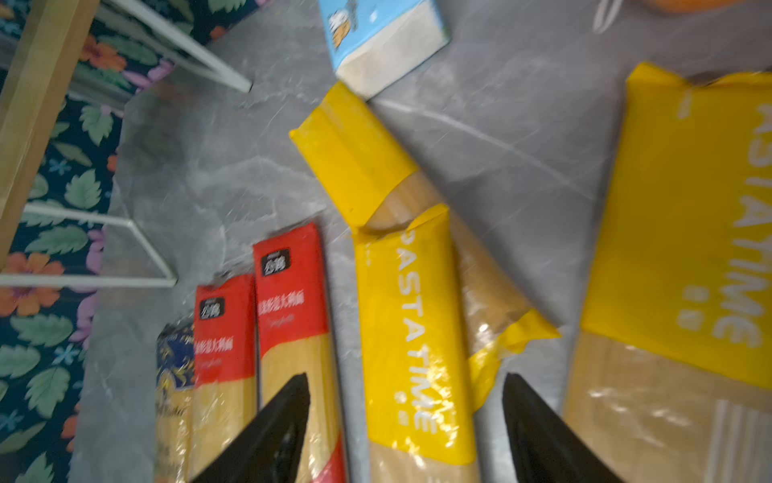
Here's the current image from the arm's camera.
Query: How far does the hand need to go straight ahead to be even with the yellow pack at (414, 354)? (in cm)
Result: 6.7
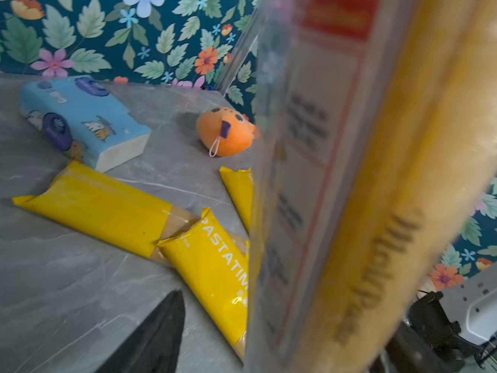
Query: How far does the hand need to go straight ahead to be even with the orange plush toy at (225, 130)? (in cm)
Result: 41.6
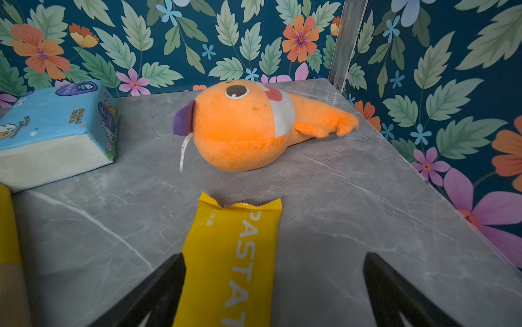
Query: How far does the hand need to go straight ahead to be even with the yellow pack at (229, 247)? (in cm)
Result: 4.3
